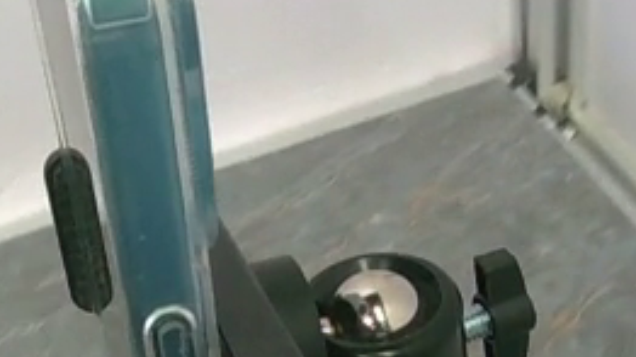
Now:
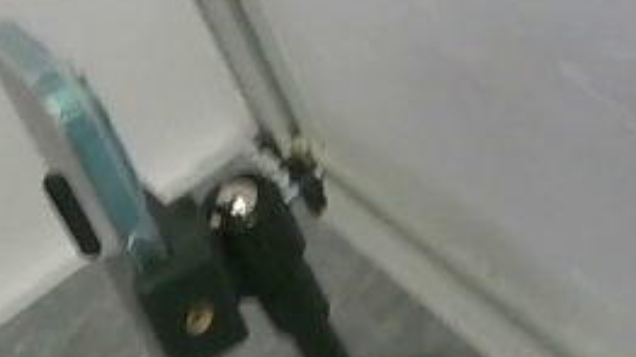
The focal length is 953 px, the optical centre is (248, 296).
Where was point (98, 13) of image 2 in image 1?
out of view
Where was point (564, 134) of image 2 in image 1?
out of view
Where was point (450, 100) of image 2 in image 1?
out of view
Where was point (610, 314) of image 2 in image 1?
out of view
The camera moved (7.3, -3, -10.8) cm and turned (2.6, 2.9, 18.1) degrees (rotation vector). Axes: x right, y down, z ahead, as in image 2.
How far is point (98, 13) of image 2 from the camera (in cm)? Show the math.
In image 1: out of view, so can't triangulate
Estimated depth ~ 56.3 cm
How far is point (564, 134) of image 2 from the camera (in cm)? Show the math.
In image 1: out of view, so can't triangulate
Estimated depth ~ 35.9 cm
